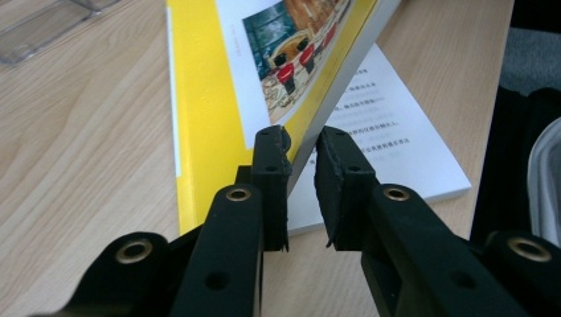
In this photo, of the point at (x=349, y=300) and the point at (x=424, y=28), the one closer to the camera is the point at (x=349, y=300).
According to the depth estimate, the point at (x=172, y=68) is 20.6 cm from the camera.
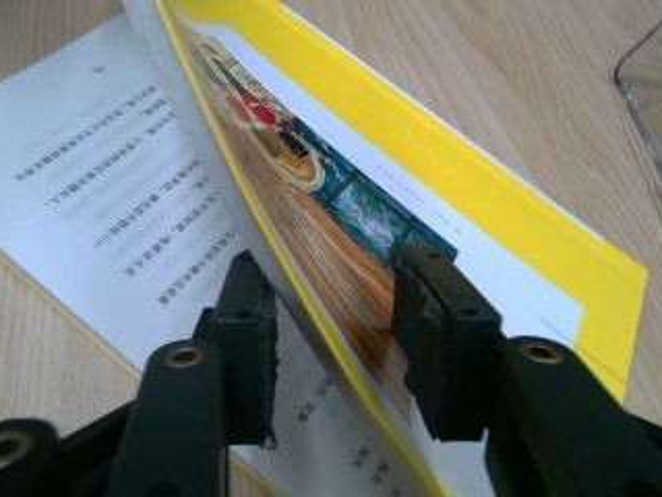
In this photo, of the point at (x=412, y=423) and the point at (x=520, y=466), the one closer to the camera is the point at (x=520, y=466).
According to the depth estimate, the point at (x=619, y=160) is 22.6 cm from the camera.
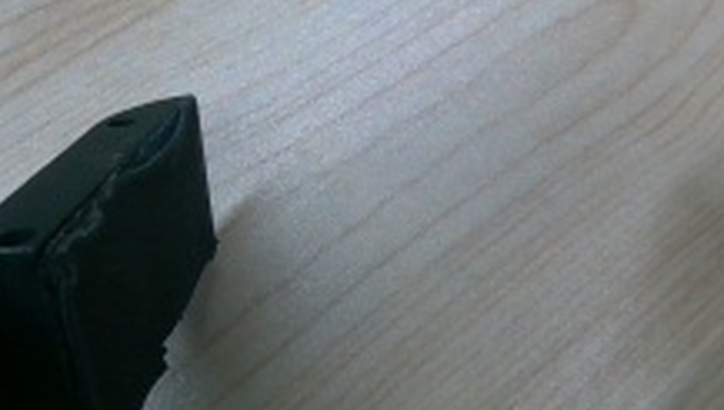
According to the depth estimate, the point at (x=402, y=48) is 11.4 cm from the camera.
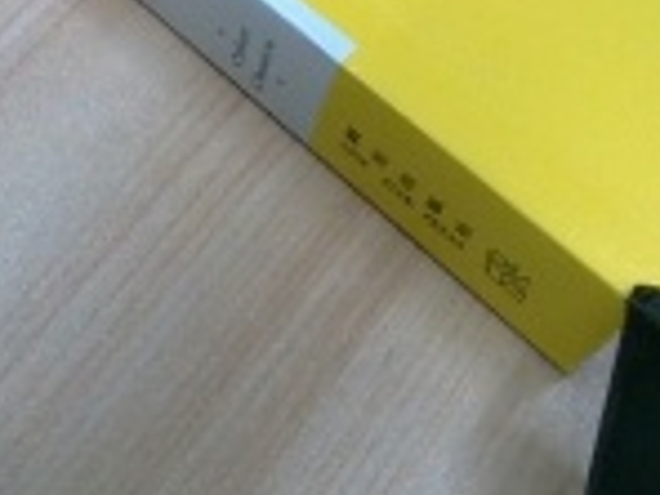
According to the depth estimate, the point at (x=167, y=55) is 12.4 cm from the camera.
